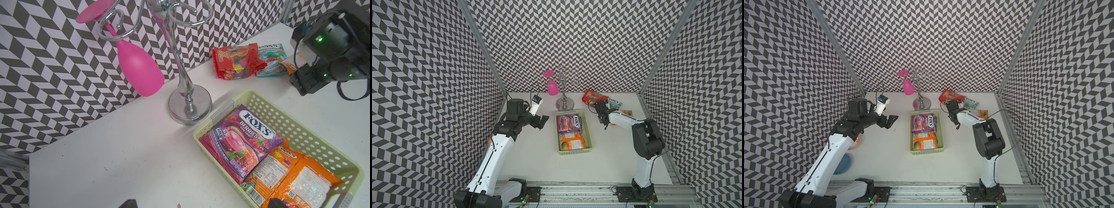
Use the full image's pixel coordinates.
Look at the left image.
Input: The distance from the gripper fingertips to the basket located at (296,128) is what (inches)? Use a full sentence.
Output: Measured from the fingertips, the basket located at (296,128) is 13.4 inches away.
